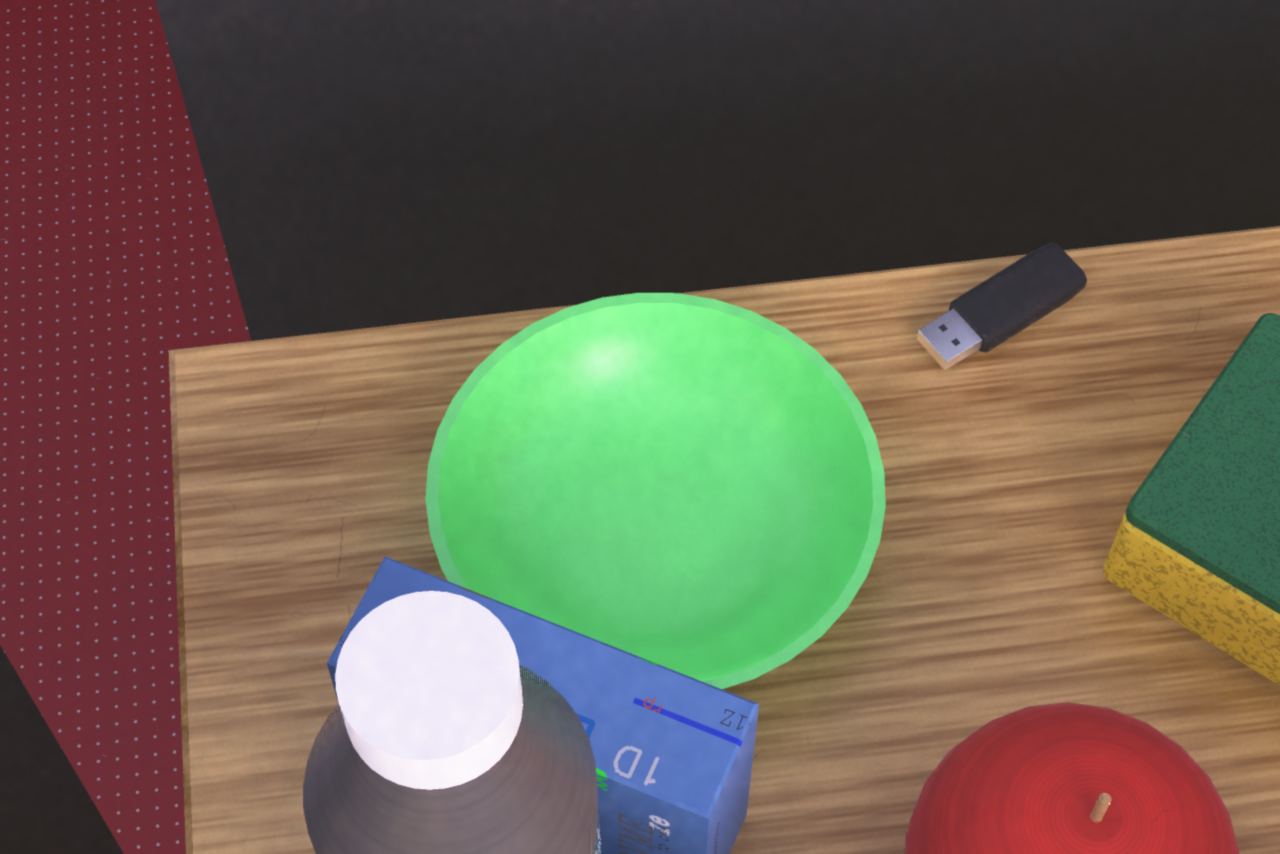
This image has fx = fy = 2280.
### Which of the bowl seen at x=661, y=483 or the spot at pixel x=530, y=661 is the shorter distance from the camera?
spot at pixel x=530, y=661

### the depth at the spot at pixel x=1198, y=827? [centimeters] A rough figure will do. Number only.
47

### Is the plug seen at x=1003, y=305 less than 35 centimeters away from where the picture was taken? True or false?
False

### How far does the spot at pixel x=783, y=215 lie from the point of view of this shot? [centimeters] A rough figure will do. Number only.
89

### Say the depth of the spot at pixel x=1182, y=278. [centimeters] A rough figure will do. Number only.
61

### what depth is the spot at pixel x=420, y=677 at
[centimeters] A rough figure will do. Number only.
37

